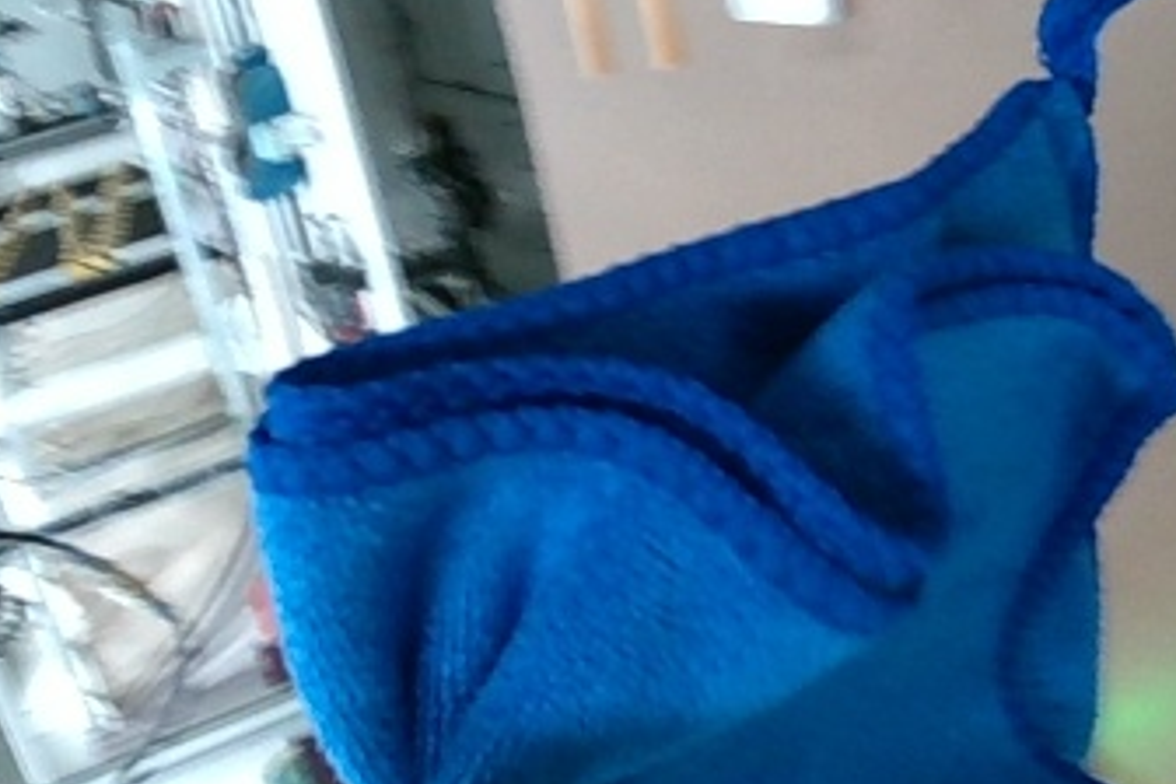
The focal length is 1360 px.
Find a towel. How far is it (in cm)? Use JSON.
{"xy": [680, 558], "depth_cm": 13.4}
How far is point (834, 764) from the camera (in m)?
0.15
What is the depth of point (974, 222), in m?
0.15
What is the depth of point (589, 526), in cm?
13.5
